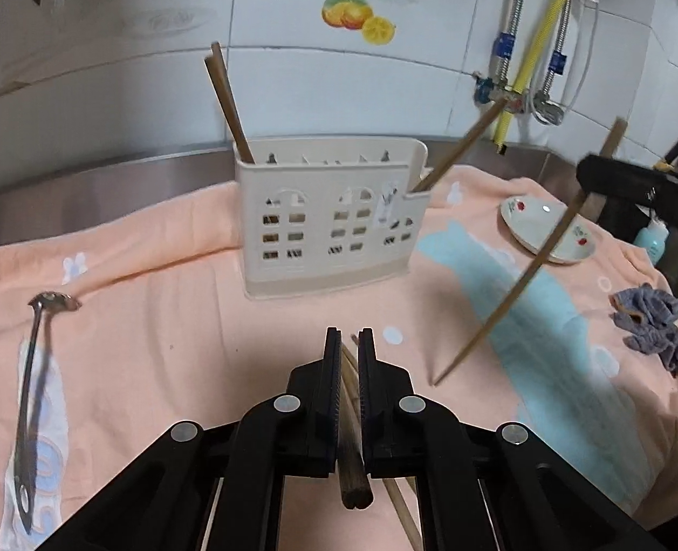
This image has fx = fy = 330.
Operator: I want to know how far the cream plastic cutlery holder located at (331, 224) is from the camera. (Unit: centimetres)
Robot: Approximately 29.2 cm.
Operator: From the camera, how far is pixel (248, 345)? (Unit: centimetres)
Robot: Roughly 28.0 cm.
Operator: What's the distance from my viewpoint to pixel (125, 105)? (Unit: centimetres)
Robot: It's about 25.9 cm away.
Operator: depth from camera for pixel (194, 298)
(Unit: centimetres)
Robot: I'd say 30.8 cm.
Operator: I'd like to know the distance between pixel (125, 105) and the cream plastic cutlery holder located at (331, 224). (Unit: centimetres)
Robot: I get 25.3 cm.
